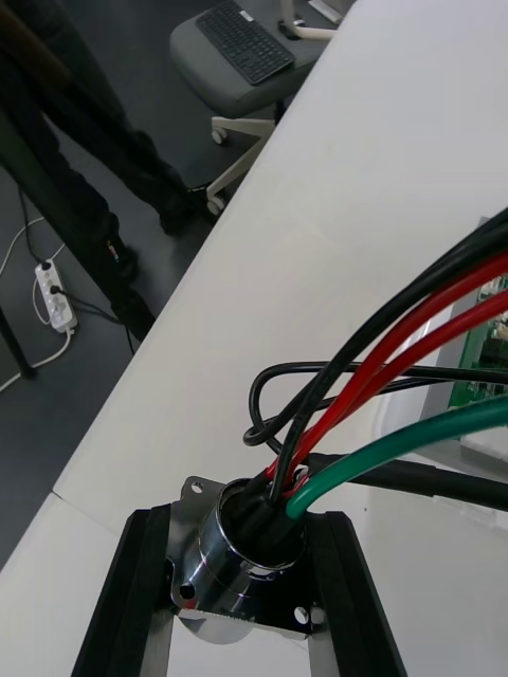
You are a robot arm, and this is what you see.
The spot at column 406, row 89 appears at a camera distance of 21.9 inches.
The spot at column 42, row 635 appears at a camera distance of 12.9 inches.
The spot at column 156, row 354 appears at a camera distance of 17.1 inches.
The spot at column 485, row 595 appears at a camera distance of 11.4 inches.
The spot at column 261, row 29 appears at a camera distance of 43.4 inches.
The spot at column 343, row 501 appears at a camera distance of 13.1 inches.
